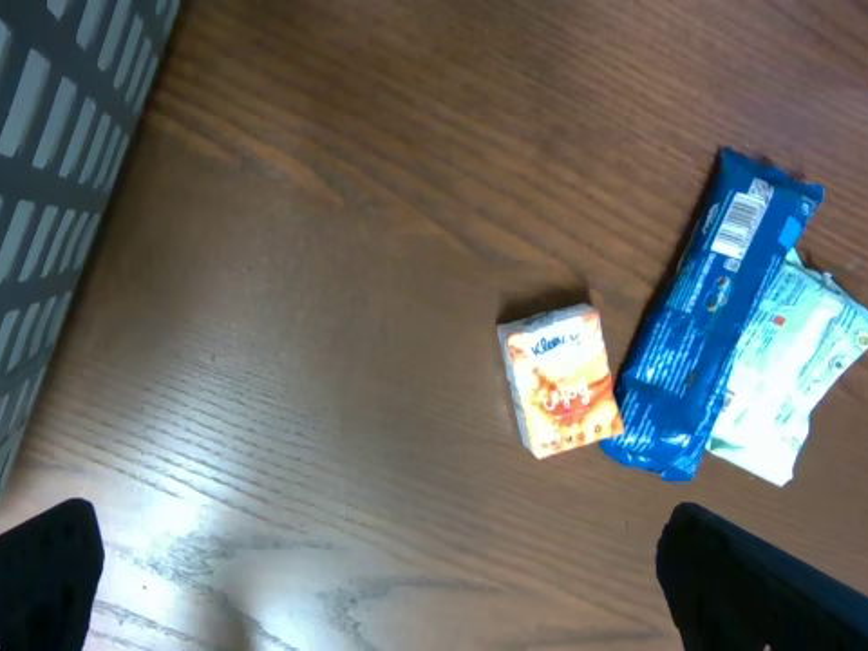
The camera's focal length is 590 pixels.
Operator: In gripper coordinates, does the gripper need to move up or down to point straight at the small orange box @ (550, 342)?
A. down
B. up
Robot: A.
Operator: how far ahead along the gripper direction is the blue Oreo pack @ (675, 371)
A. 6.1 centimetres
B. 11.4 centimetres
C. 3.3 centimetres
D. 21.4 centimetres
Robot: D.
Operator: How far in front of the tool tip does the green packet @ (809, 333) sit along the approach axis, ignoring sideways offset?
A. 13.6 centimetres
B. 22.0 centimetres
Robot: B.
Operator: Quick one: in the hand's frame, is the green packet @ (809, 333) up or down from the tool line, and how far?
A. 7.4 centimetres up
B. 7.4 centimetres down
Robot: B.
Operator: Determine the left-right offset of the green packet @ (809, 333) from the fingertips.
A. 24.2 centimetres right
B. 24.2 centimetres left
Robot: A.
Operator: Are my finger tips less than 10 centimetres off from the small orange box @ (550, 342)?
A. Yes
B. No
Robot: B.
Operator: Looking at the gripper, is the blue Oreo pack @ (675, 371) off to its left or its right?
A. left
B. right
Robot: B.
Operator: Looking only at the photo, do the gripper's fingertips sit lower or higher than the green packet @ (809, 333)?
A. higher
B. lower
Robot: B.
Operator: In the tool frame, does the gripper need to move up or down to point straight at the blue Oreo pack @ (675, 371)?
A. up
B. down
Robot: B.
